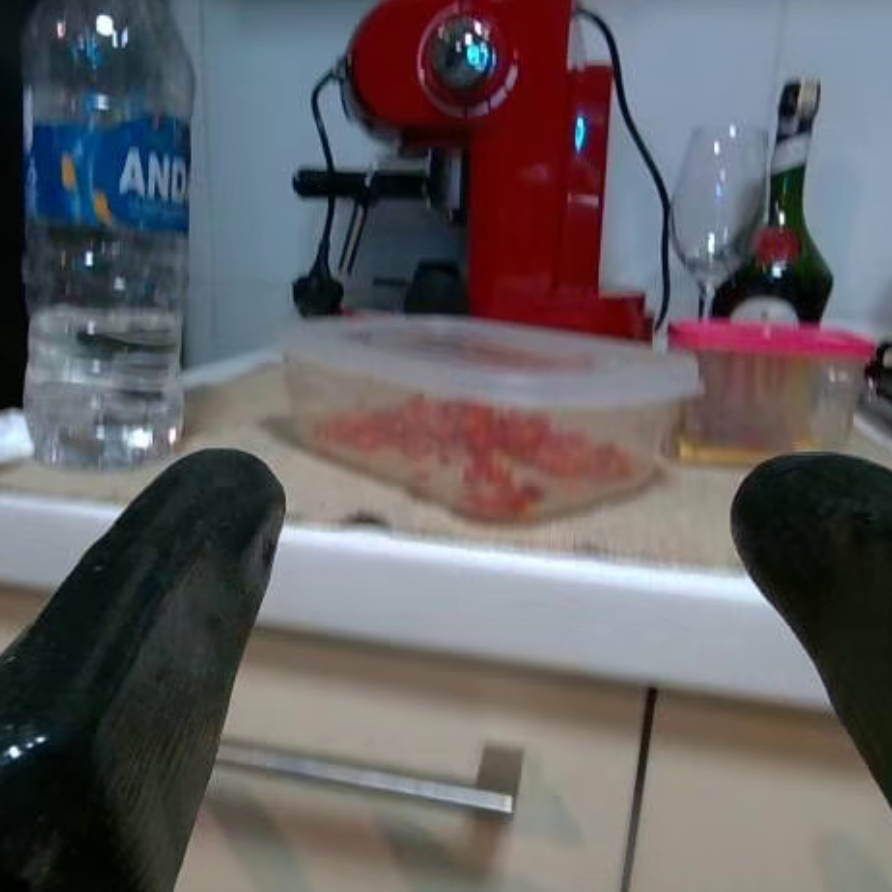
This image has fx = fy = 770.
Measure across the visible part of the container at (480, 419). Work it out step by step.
True span ~ 16.8 cm
Endpoints: (289, 394), (659, 443)
Span in pixels = sqrt((659 - 289)**2 + (443 - 394)**2) = 373 px
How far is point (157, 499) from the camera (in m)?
0.083
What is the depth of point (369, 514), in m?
0.288
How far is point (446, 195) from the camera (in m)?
0.654
